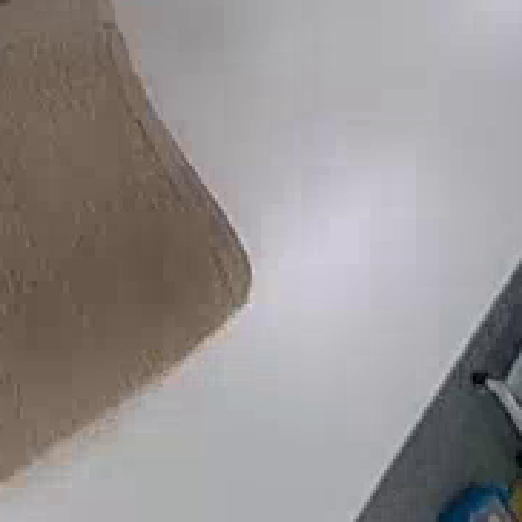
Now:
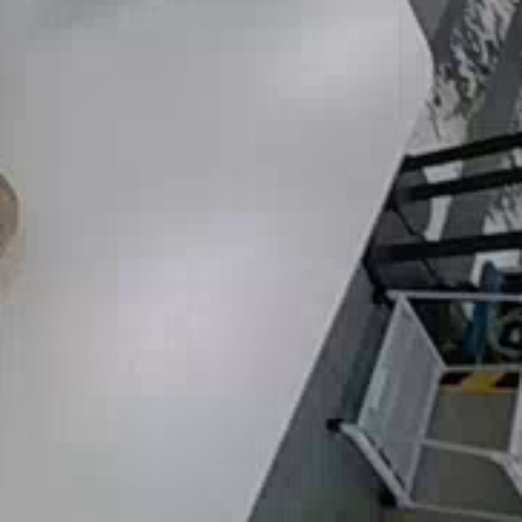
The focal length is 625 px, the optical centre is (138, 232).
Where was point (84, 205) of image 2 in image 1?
[290, 146]
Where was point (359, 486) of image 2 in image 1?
[498, 443]
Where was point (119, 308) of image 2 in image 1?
[310, 240]
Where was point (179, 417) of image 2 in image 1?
[352, 342]
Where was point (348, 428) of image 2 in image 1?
[494, 385]
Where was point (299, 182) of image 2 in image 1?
[494, 134]
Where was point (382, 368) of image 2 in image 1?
out of view
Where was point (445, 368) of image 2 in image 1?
out of view
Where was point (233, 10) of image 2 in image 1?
out of view
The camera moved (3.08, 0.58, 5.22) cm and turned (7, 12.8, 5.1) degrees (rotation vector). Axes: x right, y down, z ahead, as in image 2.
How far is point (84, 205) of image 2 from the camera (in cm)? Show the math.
Same point in image 1: (290, 146)
Lens distortion: small
Without the rotation = (290, 146) rotated by (-7, -12.8, -5.1) degrees = (142, 218)
Shift in x = 142 - 84 = 58 px
Pixels from centre = 142 - 138 = 4 px
Depth = (focal length · move right - pixels from centre · move ahead) / shift = (625 · 3.08 - 4 · 5.22) / 58 = (1925 - 20.88) / 58 = 1904.12 / 58 = 32.8 cm
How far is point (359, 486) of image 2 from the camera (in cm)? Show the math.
Same point in image 1: (498, 443)
Lens distortion: small
Without the rotation = (498, 443) rotated by (-7, -12.8, -5.1) degrees = (361, 480)
Shift in y = 480 - 486 = -6 px, too small to triangulate
Depth ≈ 193.4 cm
